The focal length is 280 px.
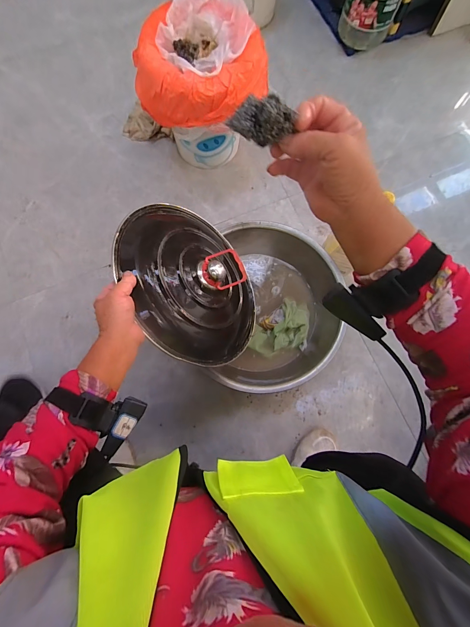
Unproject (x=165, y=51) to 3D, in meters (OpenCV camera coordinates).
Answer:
(-0.144, -0.541, 0.584)

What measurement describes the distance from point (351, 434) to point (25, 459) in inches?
25.46

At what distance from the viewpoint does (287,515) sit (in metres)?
0.214

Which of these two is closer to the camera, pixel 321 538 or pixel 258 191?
pixel 321 538

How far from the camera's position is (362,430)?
0.676 metres

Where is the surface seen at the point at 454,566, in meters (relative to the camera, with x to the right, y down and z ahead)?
(0.127, 0.147, 0.164)

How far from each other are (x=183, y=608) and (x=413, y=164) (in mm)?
1061

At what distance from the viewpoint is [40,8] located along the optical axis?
3.026 feet

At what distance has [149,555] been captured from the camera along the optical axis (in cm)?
17.5

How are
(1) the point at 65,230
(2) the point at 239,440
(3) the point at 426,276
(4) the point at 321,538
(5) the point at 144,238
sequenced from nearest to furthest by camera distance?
(4) the point at 321,538 < (3) the point at 426,276 < (5) the point at 144,238 < (2) the point at 239,440 < (1) the point at 65,230

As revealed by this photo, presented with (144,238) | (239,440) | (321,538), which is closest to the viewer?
(321,538)

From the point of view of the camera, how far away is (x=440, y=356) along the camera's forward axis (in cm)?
25.2

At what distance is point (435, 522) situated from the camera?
0.652 ft

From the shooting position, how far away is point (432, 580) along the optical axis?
0.155m

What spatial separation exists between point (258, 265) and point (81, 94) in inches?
30.59

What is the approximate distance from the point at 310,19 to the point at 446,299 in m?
1.213

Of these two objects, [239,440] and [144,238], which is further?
[239,440]

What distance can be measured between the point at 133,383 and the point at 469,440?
0.637 meters

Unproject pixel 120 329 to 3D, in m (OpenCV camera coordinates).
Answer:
(-0.149, 0.021, 0.371)

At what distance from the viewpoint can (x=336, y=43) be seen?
93.2 centimetres

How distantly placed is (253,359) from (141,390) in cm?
28.2

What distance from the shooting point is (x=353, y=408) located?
69.0cm
